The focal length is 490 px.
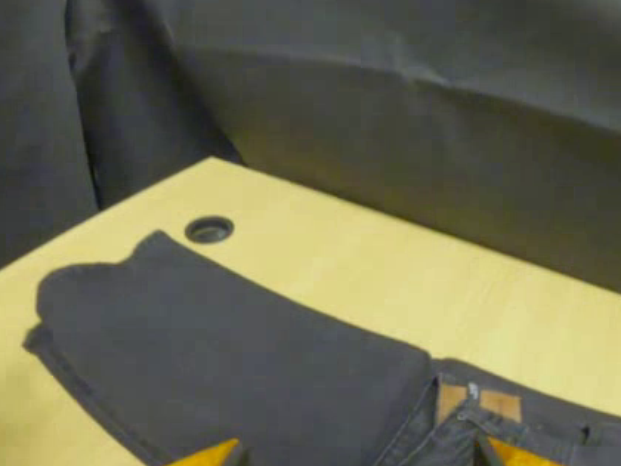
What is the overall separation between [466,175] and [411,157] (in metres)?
0.066

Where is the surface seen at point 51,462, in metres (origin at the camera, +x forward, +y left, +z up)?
(0.260, 0.188, -0.176)

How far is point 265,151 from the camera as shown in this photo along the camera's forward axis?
0.648 meters

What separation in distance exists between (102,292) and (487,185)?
15.72 inches

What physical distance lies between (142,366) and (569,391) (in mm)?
341

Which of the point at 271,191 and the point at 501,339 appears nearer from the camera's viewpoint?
the point at 501,339

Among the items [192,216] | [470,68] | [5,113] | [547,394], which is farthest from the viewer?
[5,113]

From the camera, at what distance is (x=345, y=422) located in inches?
11.08

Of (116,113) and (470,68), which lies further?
(116,113)

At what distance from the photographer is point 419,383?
1.031ft

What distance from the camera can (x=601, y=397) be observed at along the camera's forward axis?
316mm

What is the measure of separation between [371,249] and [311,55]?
0.263m

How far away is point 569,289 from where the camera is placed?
0.443m

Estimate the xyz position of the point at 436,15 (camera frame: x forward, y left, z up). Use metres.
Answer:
(0.413, -0.118, 0.246)

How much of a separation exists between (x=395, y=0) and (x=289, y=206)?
0.303 metres

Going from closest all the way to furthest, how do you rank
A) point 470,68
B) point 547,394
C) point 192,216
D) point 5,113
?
point 547,394 → point 470,68 → point 192,216 → point 5,113

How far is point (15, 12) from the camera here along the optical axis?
2.075 ft

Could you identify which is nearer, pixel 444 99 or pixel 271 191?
pixel 444 99

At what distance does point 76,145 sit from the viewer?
76.3 centimetres

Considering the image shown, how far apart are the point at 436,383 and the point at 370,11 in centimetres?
41.6

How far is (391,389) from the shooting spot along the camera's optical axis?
1.012 feet

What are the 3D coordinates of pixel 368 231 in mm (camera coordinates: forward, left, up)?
(540, -67, 2)

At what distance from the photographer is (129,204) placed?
0.588 meters
